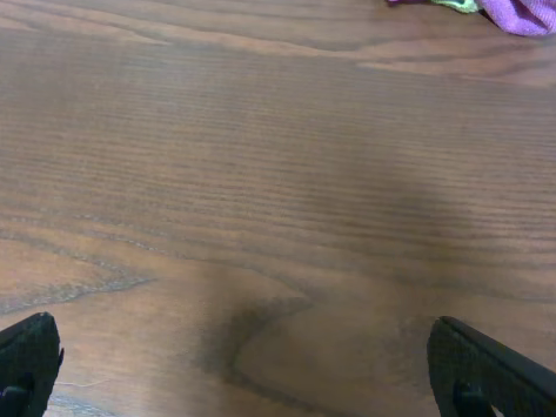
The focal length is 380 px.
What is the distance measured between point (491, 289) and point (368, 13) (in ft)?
0.754

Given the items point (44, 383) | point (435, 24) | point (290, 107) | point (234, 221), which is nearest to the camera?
point (44, 383)

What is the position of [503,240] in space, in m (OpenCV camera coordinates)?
(0.125, 0.018, 0.225)

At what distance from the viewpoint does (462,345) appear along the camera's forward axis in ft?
0.277

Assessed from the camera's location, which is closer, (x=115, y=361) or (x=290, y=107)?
(x=115, y=361)

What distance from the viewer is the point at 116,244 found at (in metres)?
0.194

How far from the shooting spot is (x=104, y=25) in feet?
0.910

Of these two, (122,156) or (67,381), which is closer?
(67,381)

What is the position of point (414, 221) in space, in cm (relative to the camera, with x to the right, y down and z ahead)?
(7.6, 0.7, 22.4)

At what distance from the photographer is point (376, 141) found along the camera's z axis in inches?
9.83

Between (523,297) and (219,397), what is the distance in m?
0.162

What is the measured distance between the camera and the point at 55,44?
262 mm

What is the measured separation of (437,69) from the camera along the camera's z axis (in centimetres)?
29.0

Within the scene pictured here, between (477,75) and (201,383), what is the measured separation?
0.915ft

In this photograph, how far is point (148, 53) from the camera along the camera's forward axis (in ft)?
0.877

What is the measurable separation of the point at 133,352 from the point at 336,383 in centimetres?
9.4

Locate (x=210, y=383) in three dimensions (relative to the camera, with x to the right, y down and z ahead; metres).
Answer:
(-0.030, 0.078, 0.168)

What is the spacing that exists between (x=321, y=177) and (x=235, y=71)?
0.339ft

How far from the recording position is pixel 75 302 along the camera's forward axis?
17.7 cm

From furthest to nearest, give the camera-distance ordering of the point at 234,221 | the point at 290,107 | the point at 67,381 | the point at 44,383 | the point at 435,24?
the point at 435,24 > the point at 290,107 > the point at 234,221 > the point at 67,381 > the point at 44,383

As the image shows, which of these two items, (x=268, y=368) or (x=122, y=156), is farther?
(x=122, y=156)

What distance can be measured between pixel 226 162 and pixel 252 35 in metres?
0.120

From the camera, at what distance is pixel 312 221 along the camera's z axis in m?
0.216
